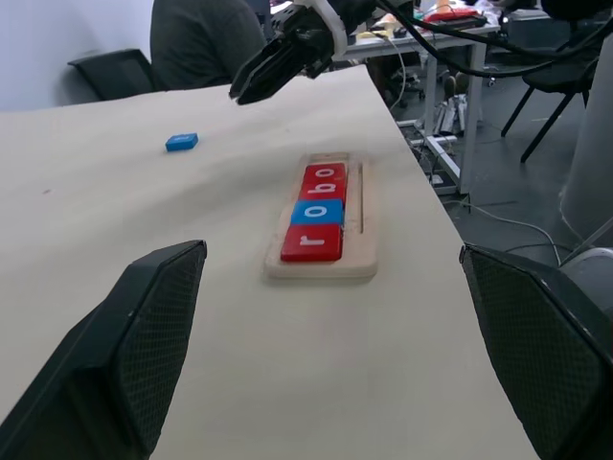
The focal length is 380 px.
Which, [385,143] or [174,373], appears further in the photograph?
[385,143]

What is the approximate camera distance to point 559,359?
0.211 ft

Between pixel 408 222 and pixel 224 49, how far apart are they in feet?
3.347

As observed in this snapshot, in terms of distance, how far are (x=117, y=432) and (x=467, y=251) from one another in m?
0.088

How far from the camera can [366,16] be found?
317 millimetres

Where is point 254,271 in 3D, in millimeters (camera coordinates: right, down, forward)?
(-30, 23, 214)

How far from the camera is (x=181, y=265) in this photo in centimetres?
8.5

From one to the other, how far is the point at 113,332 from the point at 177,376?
0.087 ft

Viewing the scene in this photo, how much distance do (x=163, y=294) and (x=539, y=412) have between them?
0.246 ft

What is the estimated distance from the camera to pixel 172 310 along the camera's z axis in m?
0.077

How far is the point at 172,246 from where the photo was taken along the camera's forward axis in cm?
9.4

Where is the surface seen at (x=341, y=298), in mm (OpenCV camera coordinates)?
(17, 34, 186)

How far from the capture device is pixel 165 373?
0.243 ft

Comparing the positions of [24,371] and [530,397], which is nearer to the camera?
[530,397]

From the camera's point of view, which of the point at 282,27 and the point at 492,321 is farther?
the point at 282,27

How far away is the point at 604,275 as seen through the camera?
346 mm

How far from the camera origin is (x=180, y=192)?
1.051 feet
